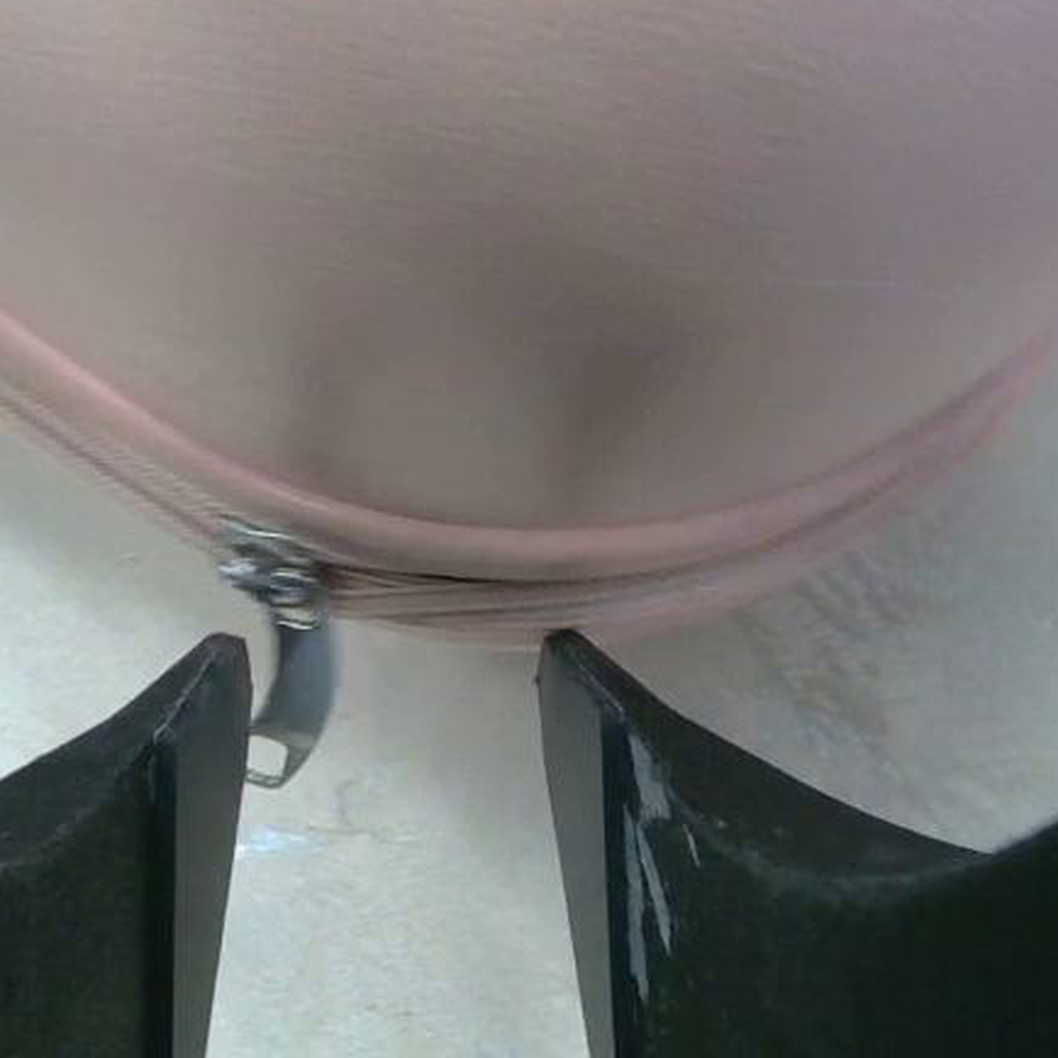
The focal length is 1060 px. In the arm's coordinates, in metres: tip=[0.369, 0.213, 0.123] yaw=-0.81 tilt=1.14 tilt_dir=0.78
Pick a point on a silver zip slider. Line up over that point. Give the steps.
Silver zip slider: pixel (269, 569)
Spot straight below the gripper: (420, 746)
Error right in the image ≈ -0.015 m
Error up in the image ≈ 0.012 m
Image right, in the arm's axes = (cos(yaw), sin(yaw)) = (cos(-0.81), sin(-0.81)) = (0.689, -0.724)
Image up, in the arm's axes = (-sin(yaw), cos(yaw)) = (0.724, 0.689)
Move = error right × image right + error up × image up = -0.015 × (0.689, -0.724) + 0.012 × (0.724, 0.689) = (-0.002, 0.019) m
Goal = tip + move = (0.369, 0.213) + (-0.002, 0.019) = (0.367, 0.232) m
Length of the move = √((-0.002)² + 0.019²) = 0.019 m
Already lined up (within 0.02 m)? 0.019 < 0.02, so yes
